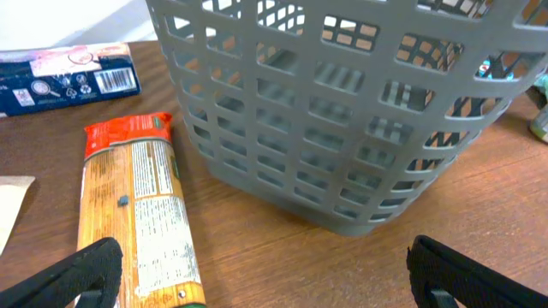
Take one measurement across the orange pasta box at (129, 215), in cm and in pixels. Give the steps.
True size ≈ 8.6 cm
Opposite edges: (79, 225), (184, 206)
Apparent size = √((184 − 79)² + (225 − 206)²) = 107 px
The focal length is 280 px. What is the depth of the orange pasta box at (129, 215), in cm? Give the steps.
Depth = focal length × true size ÷ apparent size = 280 × 8.6 ÷ 107 = 22.5 cm
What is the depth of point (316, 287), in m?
0.227
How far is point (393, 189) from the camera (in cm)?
18.9
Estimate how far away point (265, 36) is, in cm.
14.2
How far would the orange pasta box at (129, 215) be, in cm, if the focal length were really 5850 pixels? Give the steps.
Depth = focal length × true size ÷ apparent size = 5850 × 8.6 ÷ 107 = 470.2 cm
